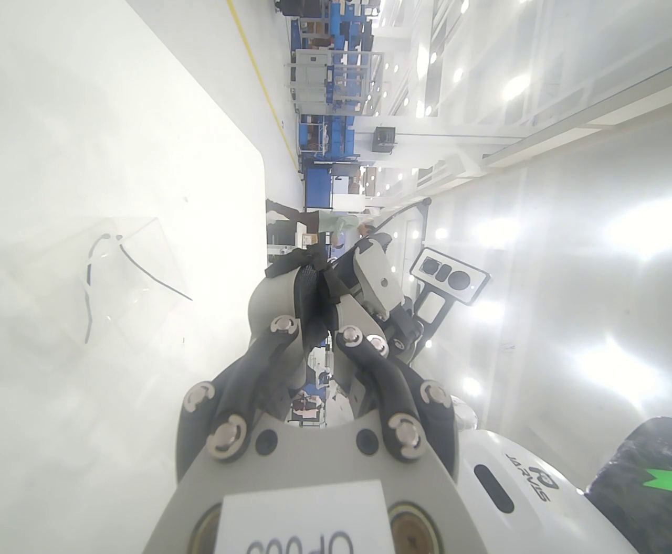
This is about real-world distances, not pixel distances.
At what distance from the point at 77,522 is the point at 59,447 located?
0.08 meters

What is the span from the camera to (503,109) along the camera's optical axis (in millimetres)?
3864

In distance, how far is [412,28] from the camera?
4365 millimetres

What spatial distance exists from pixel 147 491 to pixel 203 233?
35.5 centimetres

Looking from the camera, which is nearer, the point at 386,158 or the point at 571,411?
the point at 571,411

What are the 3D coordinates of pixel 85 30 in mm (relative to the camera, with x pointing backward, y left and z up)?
(-200, 204, 210)

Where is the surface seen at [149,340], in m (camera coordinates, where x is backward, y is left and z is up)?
(-0.280, 0.208, -0.078)

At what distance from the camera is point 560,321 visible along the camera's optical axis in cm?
337.0

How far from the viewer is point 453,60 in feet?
14.43

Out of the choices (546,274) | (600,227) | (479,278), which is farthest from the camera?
(546,274)

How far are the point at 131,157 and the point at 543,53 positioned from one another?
5299 mm

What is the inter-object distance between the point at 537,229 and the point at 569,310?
1278 mm

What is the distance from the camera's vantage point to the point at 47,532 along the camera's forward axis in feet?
0.58

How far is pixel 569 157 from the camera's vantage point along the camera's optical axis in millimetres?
3307

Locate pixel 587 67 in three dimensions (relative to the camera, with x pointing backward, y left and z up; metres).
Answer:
(-2.872, -3.250, 2.554)

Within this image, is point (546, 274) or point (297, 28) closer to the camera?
point (546, 274)

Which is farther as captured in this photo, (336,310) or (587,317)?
(587,317)

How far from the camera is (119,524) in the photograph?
0.24 m

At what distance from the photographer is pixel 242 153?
565 millimetres

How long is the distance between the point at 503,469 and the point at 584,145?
186.21 inches

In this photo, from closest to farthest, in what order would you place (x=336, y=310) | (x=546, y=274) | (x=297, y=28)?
(x=336, y=310)
(x=546, y=274)
(x=297, y=28)

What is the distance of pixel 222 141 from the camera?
1.523 ft

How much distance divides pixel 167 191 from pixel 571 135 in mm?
4993
